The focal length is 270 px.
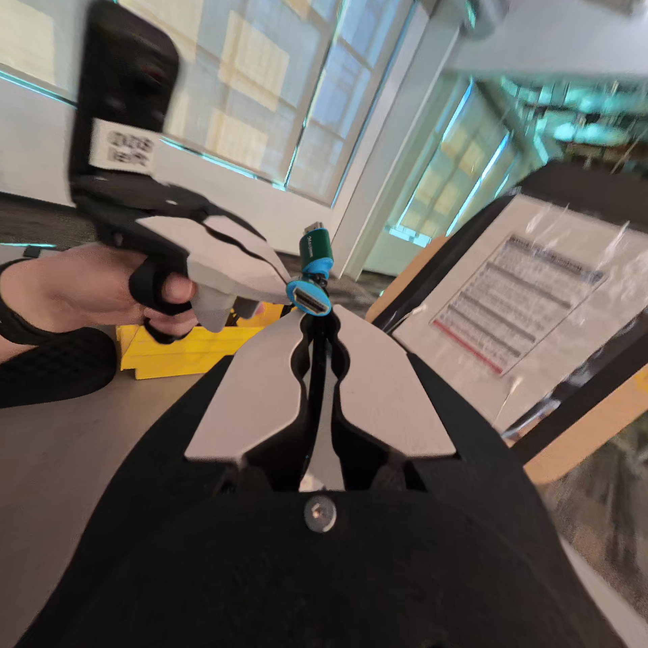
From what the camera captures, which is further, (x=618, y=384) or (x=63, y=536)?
(x=618, y=384)

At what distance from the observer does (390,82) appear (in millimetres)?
2892

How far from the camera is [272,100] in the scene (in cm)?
247.3

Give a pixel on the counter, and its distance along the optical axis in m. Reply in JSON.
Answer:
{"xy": [105, 438], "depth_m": 0.303}

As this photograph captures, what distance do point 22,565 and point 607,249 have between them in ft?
2.151

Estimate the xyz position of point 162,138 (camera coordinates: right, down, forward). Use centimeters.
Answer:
(-131.5, -150.7, 221.3)

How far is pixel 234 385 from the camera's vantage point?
0.083m

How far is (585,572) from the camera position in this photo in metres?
0.414

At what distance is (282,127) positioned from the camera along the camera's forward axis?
2.649 m

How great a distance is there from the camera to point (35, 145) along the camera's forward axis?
184.2cm

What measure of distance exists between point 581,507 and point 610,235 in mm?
2215

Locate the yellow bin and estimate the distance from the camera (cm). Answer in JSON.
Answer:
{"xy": [182, 350], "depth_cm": 37.6}

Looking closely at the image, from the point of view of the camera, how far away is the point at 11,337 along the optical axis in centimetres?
20.1

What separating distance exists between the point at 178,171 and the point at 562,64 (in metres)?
3.185

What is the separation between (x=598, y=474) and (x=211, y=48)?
4.411 metres

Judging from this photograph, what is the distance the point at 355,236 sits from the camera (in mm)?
3483

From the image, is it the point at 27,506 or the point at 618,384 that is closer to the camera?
the point at 27,506

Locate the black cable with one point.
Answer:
(317,365)

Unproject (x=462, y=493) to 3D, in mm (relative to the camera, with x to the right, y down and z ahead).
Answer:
(29, 35, 57)

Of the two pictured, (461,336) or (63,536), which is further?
(461,336)
